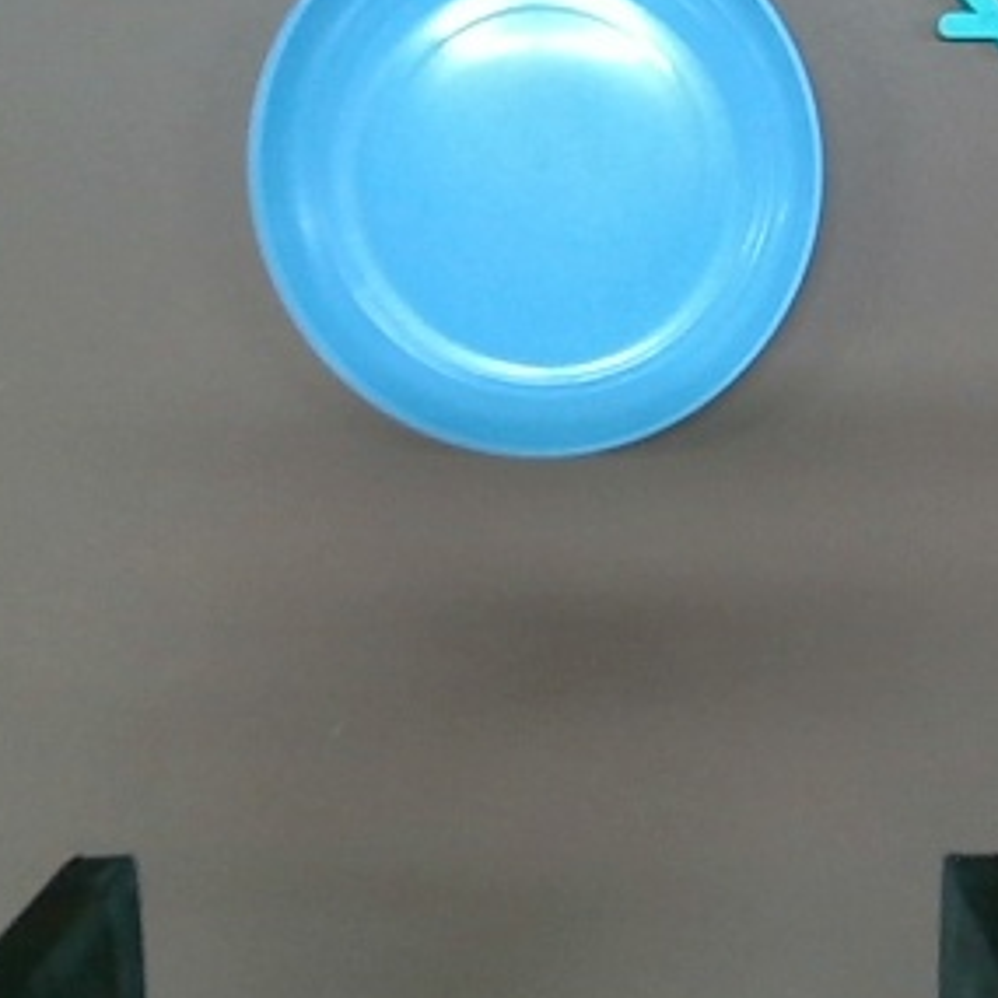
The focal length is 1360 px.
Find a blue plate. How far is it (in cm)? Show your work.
Position in the image: (537, 138)
Endpoints: (250, 168), (821, 168)
Size in the image = 821 - 250 = 571 px
Actual size ≈ 19.7 cm
Depth = focal length · actual size / size in the image = 1360 · 19.7 / 571 = 46.9 cm
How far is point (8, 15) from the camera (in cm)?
48.6
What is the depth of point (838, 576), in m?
0.52
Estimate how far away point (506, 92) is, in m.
0.48
